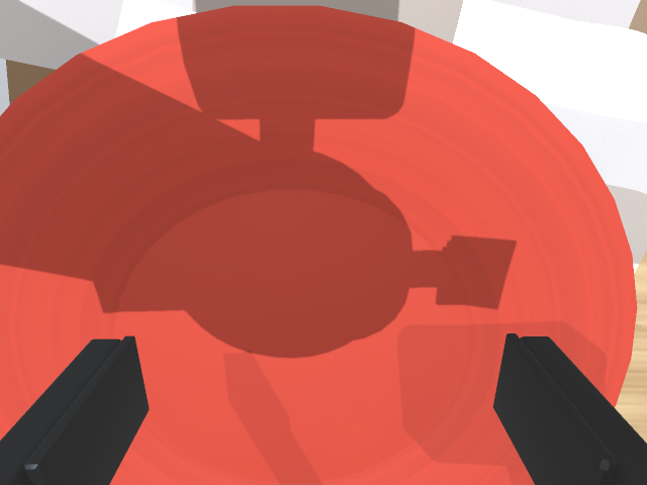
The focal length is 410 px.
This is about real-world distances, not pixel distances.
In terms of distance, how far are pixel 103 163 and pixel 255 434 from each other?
0.384 feet

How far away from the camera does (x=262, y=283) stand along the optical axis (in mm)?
139

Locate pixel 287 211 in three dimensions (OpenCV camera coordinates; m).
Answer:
(-0.012, -0.010, 0.130)

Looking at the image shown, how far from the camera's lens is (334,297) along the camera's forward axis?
0.142 m

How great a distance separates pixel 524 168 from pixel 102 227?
0.126 m

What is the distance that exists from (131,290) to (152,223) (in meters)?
0.027

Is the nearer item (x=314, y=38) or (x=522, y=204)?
(x=314, y=38)

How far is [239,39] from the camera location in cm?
9.8

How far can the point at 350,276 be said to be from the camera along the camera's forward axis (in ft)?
0.458

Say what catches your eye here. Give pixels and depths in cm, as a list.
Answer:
- plate (303, 247): 13.5 cm

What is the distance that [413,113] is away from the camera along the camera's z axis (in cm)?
11.0

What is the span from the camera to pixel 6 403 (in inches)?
5.45

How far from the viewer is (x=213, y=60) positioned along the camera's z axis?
0.100m

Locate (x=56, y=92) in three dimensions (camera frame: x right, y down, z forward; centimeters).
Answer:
(-6.5, -3.7, 9.9)

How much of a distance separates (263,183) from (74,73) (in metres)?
0.055

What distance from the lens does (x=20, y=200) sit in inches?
4.45

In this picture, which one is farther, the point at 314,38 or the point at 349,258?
the point at 349,258

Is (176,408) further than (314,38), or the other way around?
(176,408)
